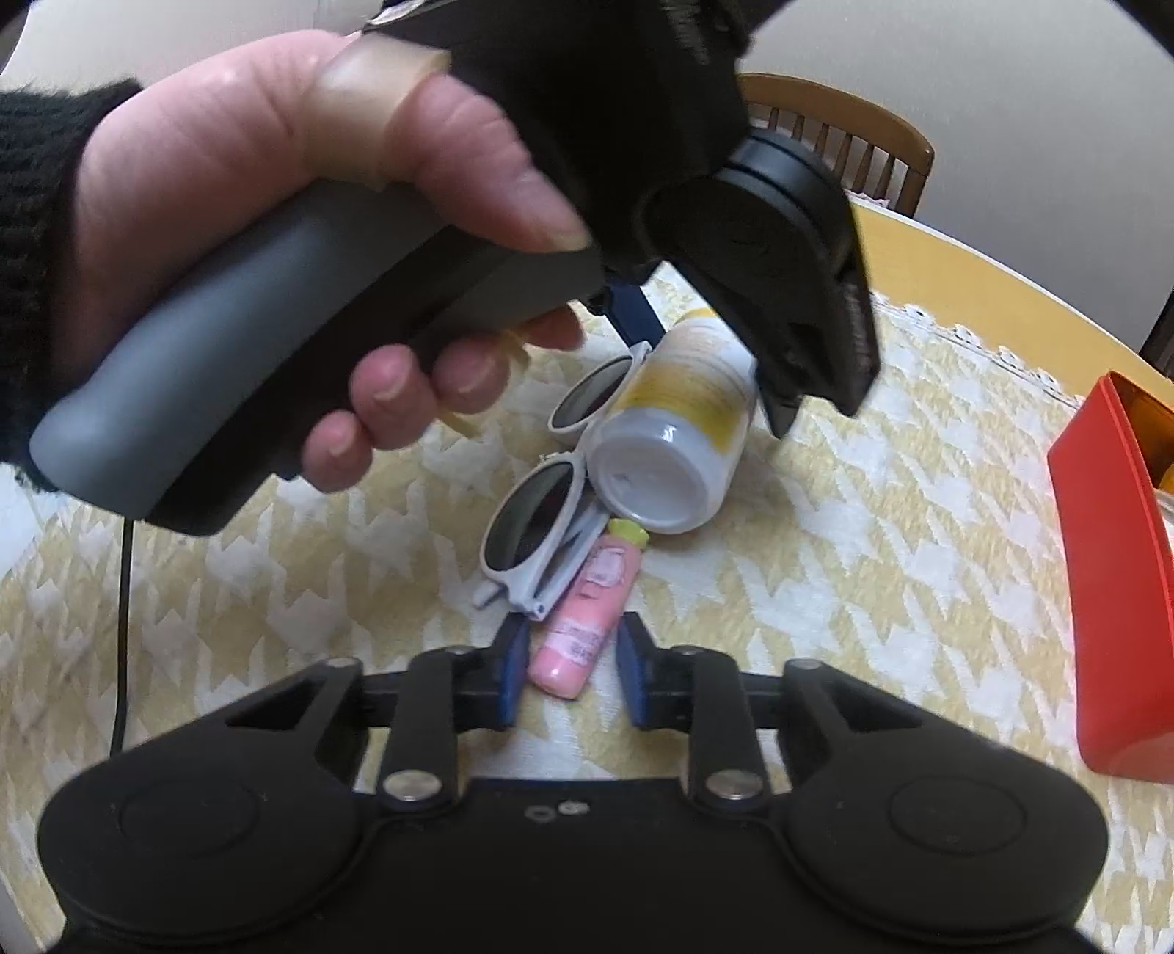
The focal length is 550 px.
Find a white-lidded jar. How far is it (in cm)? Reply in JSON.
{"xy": [670, 439], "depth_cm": 15.2}
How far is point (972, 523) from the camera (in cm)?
19.1
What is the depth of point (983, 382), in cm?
24.6
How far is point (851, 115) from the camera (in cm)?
69.9
